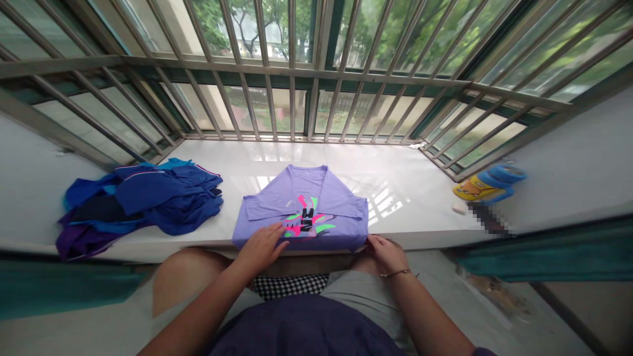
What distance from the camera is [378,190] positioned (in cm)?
148.2

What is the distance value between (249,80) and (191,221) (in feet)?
2.670

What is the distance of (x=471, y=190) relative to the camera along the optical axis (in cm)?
64.0

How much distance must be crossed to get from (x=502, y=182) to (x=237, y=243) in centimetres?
96.8

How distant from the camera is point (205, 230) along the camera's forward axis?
1.598 feet

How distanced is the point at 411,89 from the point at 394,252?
0.896 meters

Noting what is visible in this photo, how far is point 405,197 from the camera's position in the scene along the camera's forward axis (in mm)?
1172

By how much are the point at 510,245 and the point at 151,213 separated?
1533 millimetres

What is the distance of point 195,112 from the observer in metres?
2.097

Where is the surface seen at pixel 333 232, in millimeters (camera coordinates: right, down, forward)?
(72, 262, 515)

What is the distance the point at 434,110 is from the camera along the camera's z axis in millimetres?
872

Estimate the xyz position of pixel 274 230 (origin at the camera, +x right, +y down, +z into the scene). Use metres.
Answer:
(-0.113, 0.229, 0.465)

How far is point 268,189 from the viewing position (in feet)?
2.059

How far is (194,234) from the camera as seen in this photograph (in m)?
0.480

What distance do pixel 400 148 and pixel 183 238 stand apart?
1.165 m

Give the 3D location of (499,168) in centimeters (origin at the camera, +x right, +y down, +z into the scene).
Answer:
(68.8, -2.4, 56.3)

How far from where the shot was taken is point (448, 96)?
0.777 m

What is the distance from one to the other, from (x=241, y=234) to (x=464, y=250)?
127.2 cm
